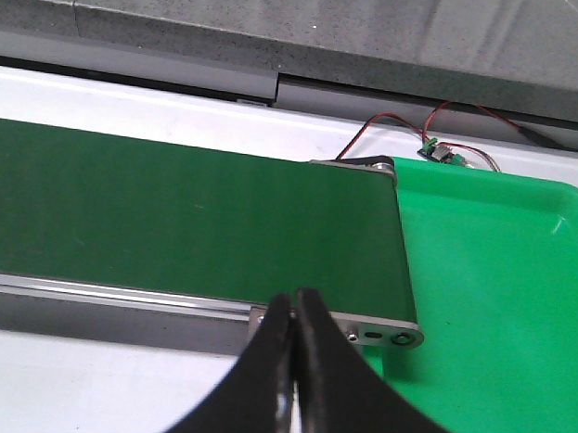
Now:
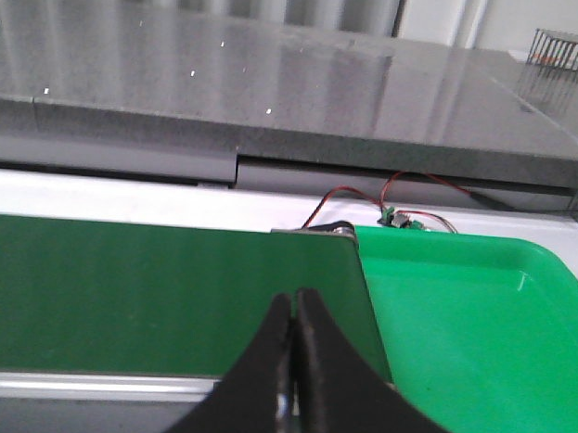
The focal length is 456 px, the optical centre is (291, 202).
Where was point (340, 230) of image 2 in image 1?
[379, 165]
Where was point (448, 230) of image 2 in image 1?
[490, 167]
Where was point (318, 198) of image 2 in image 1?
[359, 124]
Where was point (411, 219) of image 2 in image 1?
[453, 152]
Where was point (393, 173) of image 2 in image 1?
[441, 103]
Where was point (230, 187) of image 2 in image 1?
[269, 105]
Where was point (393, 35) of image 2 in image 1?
out of view
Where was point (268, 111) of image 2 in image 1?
[314, 27]
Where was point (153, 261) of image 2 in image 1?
[194, 183]
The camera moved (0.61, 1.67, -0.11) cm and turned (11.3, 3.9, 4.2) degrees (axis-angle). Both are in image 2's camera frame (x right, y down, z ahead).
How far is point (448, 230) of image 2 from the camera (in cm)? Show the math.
In image 1: (490, 167)
Lens distortion: small
Corrected for the turn = (490, 167) rotated by (-11.3, -3.9, -4.2) degrees = (455, 244)
Shift in y = 244 − 230 = 14 px
Pixels from centre = 244 − 202 = 42 px
Depth = (focal length × move down − pixels from centre × move ahead) ÷ shift = (456 × 1.67 − 42 × (-0.11)) ÷ 14 = (761.52 − (-4.62)) ÷ 14 = 766.14 ÷ 14 = 54.7 cm
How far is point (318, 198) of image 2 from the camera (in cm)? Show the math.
In image 1: (359, 124)
Lens distortion: small
Corrected for the turn = (359, 124) rotated by (-11.3, -3.9, -4.2) degrees = (324, 211)
Shift in y = 211 − 198 = 13 px
Pixels from centre = 211 − 202 = 9 px
Depth = (focal length × move down − pixels from centre × move ahead) ÷ shift = (456 × 1.67 − 9 × (-0.11)) ÷ 13 = (761.52 − (-0.99)) ÷ 13 = 762.51 ÷ 13 = 58.7 cm
